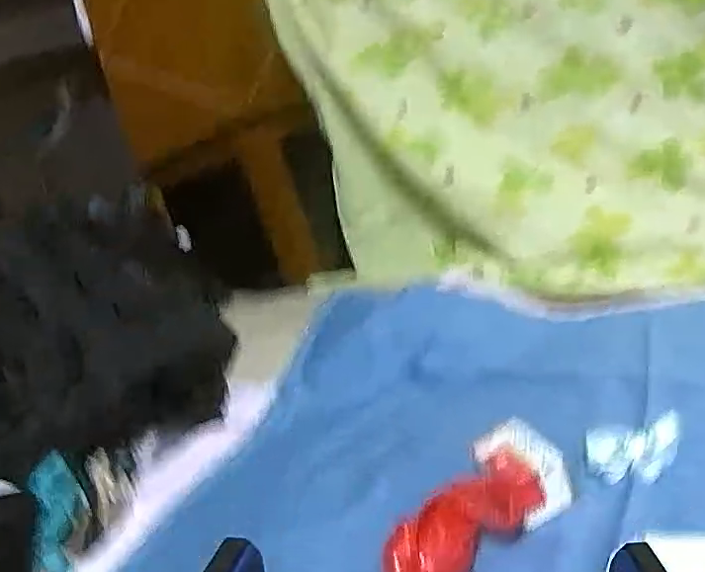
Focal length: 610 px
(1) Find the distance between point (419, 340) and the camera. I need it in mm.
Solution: 823 millimeters.
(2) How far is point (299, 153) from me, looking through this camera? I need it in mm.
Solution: 1274 millimeters from the camera.
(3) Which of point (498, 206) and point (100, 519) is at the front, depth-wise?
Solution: It's point (100, 519).
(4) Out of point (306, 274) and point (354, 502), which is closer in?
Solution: It looks like point (354, 502) is nearer.
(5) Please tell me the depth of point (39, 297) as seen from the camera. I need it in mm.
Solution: It's 799 millimeters away.
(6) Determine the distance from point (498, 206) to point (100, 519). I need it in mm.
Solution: I'd say 776 millimeters.
